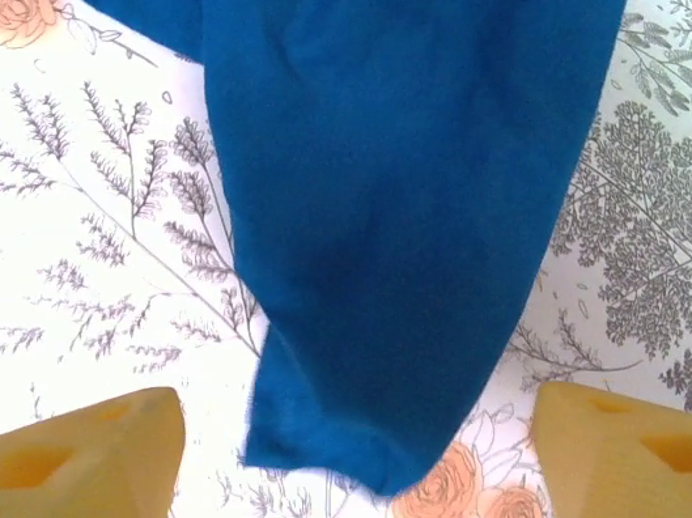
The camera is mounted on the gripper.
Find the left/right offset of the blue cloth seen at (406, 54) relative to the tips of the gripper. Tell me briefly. Looks like 0.7 in to the right.
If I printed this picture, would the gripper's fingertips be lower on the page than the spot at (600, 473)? No.
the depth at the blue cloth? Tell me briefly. Estimated at 7.2 in.
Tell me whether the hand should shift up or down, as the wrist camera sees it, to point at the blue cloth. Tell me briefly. Move up in the image.
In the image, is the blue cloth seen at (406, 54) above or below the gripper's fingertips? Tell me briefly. The blue cloth seen at (406, 54) appears above the gripper's fingertips in the image.
